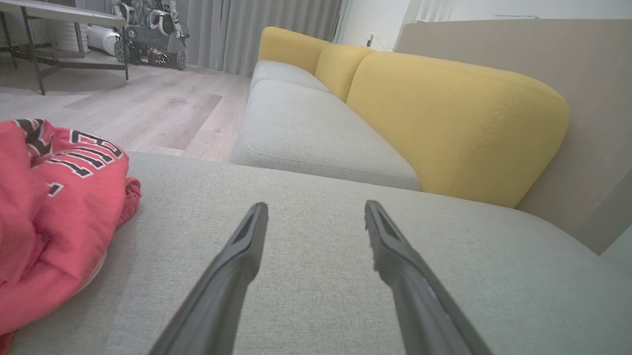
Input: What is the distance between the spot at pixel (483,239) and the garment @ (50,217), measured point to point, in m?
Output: Looks like 0.543 m.
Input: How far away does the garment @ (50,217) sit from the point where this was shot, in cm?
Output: It's roughly 16.9 cm from the lens.
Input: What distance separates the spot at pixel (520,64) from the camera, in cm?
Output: 87.9 cm from the camera.
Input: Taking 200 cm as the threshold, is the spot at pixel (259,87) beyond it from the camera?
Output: No.
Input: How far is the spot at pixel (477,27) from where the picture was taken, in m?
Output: Close to 1.090 m.
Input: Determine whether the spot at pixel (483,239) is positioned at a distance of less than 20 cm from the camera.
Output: No.
